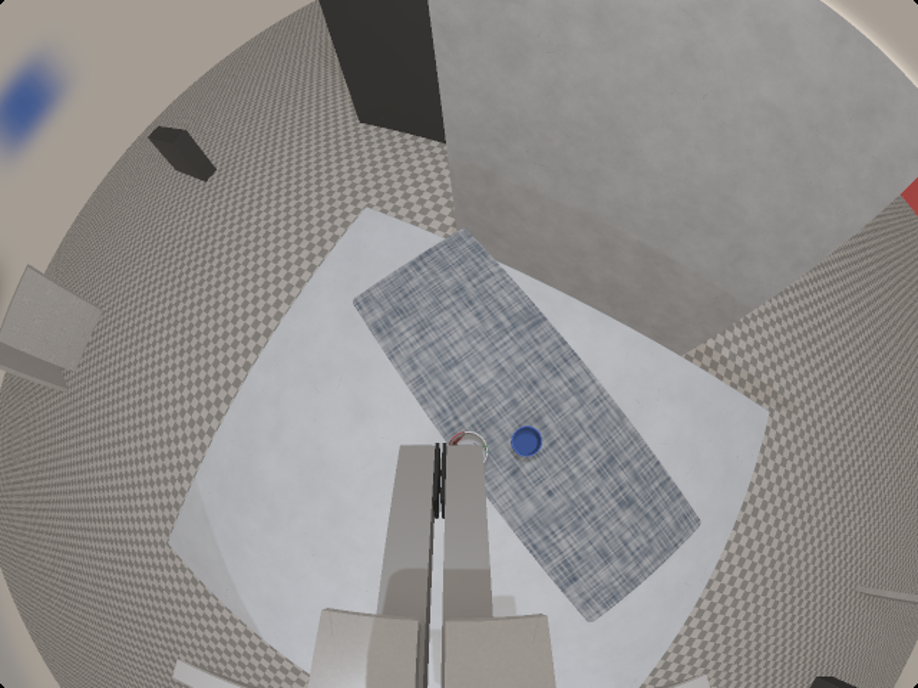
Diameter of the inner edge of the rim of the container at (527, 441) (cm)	4 centimeters
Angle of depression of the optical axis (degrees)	71°
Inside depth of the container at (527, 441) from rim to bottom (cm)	2 centimeters
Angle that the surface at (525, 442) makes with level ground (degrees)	0°
